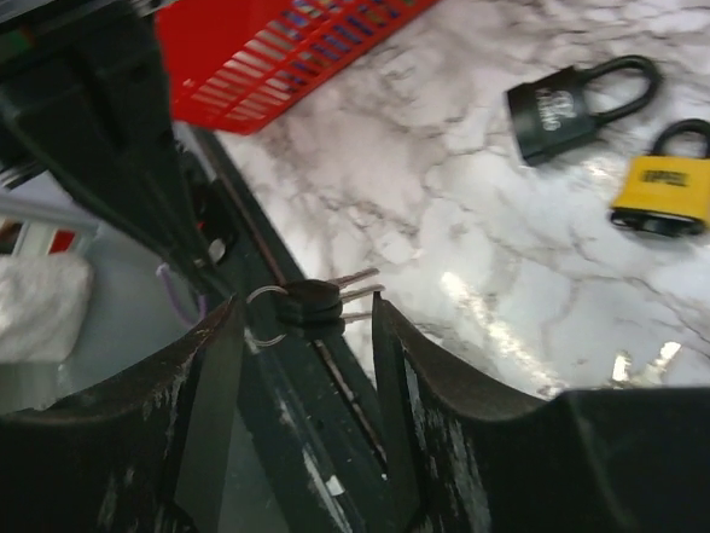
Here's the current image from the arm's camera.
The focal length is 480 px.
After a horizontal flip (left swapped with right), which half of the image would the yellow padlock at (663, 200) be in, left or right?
left
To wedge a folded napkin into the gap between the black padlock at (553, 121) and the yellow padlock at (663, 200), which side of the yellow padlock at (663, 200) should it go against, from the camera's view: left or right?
left
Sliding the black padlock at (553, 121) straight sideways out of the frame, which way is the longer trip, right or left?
left
